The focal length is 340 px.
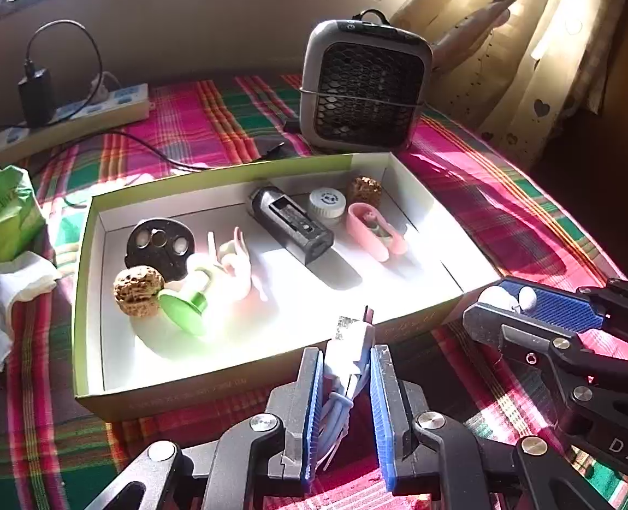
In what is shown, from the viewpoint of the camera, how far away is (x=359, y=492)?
129mm

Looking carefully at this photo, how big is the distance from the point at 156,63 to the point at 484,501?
0.609 metres

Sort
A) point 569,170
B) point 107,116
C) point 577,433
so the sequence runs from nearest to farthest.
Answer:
point 577,433 → point 107,116 → point 569,170

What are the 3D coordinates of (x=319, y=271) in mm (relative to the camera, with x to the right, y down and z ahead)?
(4, 10, 218)

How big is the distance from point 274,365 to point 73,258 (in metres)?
0.175

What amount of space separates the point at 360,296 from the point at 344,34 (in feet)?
0.715

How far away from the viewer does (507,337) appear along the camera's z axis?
0.379ft

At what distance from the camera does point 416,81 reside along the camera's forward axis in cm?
26.9

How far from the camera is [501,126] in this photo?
0.765 metres

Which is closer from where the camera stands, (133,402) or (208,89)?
(133,402)

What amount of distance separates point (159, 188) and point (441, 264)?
0.691ft

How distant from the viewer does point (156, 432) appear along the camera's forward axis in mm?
136

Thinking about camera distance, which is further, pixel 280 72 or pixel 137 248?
pixel 280 72

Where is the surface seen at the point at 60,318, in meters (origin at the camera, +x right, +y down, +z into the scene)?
(-0.164, 0.038, 0.168)

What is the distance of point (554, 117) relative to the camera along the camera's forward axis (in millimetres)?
676

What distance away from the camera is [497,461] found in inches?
2.32

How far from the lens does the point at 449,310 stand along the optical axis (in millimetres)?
180

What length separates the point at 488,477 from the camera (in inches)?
2.21

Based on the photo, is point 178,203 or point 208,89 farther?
point 208,89

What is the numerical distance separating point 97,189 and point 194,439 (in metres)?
0.230

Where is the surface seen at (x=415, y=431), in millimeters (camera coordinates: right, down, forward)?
(24, 43, 72)

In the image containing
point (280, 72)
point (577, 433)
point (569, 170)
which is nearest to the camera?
point (577, 433)

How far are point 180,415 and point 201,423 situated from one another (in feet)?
0.038
